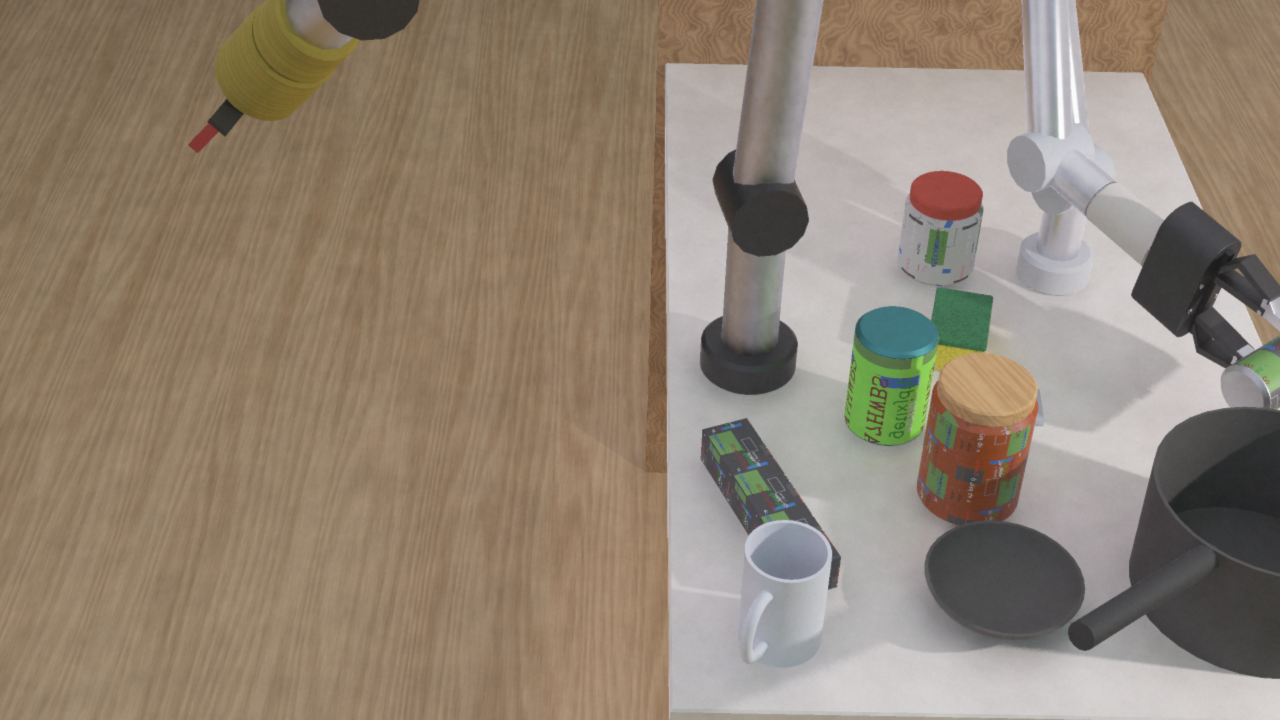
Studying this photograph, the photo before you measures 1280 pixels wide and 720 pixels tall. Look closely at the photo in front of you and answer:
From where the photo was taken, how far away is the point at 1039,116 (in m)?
1.632

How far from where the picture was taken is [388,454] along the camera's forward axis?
2.546 meters

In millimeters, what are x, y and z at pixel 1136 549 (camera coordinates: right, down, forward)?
(410, 157, 1413)

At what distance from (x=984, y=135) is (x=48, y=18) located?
232.5 centimetres

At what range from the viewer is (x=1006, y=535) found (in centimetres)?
144.1

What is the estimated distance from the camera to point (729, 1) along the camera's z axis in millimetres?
2041

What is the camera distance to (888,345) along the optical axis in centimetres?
149.5

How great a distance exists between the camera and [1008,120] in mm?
2004

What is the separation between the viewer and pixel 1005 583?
142.1cm

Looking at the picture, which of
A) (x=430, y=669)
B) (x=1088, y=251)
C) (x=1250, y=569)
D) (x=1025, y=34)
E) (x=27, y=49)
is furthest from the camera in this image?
(x=27, y=49)

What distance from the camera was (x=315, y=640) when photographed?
2.262 m

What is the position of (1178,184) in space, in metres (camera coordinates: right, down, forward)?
(0.600, -0.196, 1.904)

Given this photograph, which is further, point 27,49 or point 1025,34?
point 27,49

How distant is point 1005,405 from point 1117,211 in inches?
11.59

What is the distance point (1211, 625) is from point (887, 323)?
377 mm

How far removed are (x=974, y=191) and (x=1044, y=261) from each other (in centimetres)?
10.2

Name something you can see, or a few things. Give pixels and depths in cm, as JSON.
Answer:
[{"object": "mug", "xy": [783, 604], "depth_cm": 130.6}]

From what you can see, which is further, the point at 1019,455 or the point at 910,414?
the point at 910,414
